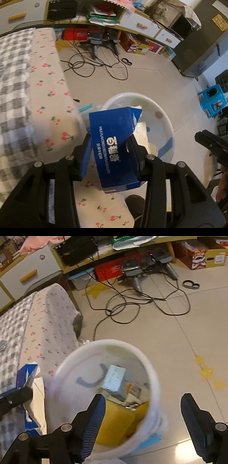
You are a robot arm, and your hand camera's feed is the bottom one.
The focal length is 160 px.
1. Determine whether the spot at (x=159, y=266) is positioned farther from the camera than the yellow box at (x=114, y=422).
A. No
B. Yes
B.
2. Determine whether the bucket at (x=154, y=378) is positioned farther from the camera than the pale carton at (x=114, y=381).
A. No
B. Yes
A.
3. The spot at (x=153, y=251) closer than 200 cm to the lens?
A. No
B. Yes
B.
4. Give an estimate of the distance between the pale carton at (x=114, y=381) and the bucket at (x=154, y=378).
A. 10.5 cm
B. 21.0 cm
A.
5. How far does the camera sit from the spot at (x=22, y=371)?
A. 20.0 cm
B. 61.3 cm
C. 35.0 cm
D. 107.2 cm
A.
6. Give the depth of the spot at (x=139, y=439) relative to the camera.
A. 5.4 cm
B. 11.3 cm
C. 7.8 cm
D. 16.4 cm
D.
